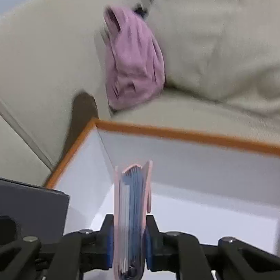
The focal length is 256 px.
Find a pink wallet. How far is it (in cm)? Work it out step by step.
Location: (132, 221)
Opposite edges: (113, 223), (146, 224)
Apparent span = √((146 - 113)² + (224 - 223)²) = 33 px
Real span ≈ 1.5 cm
Depth = focal length · real span / apparent span = 256 · 1.5 / 33 = 11.6 cm
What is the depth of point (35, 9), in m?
0.408
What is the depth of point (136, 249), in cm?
11.0
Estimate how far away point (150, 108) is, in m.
0.477
